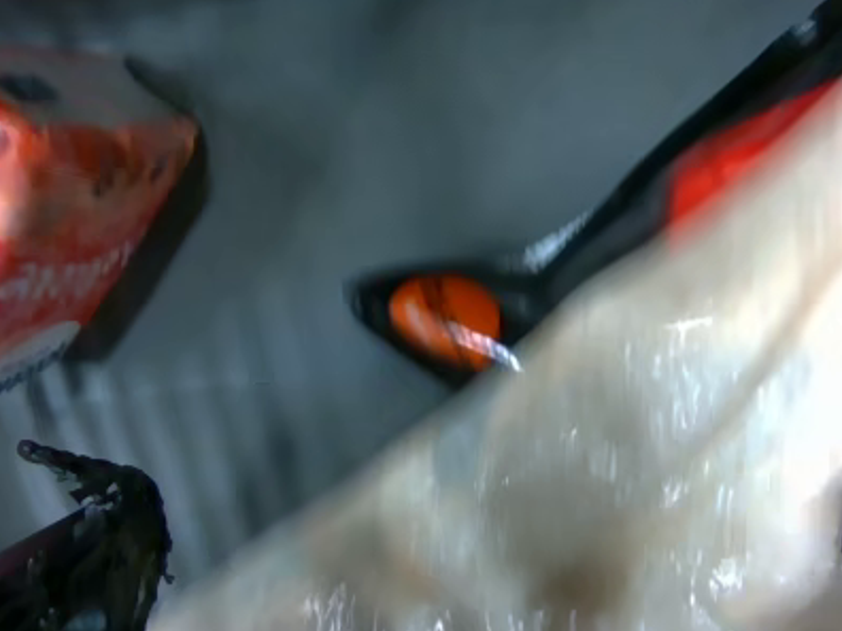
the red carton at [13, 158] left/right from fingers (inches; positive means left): 2.9
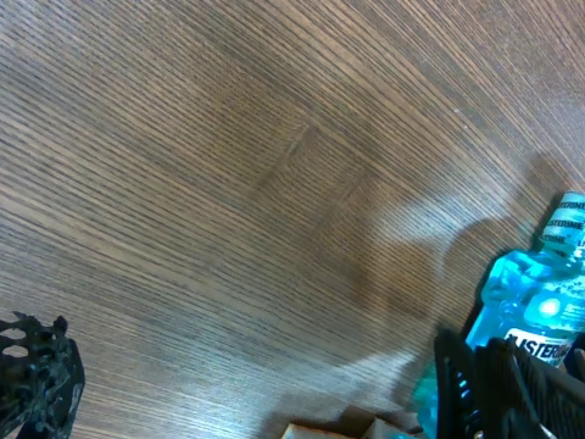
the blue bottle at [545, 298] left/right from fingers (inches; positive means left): -5.5
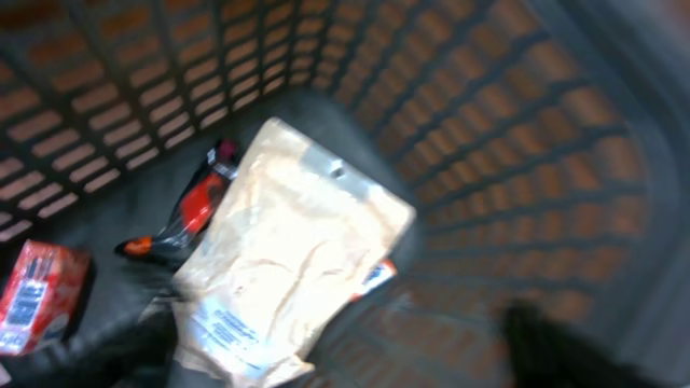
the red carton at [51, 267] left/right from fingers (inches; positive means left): 8.1
